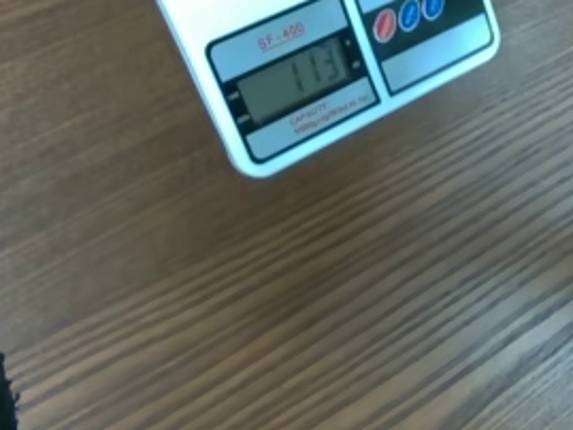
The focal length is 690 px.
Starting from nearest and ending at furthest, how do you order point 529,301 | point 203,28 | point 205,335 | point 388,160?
point 203,28, point 205,335, point 388,160, point 529,301

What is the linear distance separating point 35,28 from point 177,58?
56 mm

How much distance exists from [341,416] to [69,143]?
0.174 meters

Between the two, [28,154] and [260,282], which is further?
[260,282]

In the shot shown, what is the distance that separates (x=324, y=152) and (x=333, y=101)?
2.8 cm

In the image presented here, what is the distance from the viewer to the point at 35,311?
28.5cm

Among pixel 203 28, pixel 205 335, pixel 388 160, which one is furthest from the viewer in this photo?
pixel 388 160

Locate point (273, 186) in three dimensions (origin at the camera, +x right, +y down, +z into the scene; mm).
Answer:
(-5, -13, 314)

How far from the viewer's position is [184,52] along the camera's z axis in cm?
27.7

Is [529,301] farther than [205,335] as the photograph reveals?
Yes

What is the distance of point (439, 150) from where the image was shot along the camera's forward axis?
1.121 feet

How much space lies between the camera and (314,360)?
0.326 m

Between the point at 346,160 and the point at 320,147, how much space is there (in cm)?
2.4

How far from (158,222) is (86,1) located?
0.312 feet

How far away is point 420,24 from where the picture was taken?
12.34 inches

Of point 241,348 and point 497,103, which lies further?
point 497,103

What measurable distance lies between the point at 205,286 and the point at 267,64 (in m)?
0.099

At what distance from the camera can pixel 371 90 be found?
31.0 cm

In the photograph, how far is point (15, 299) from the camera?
0.927ft

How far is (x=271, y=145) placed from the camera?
0.296m

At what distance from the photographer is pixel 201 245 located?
12.01 inches

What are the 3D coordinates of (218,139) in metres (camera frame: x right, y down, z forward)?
(-0.029, -0.033, 0.304)

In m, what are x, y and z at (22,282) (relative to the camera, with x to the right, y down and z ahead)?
(-0.102, 0.025, 0.283)
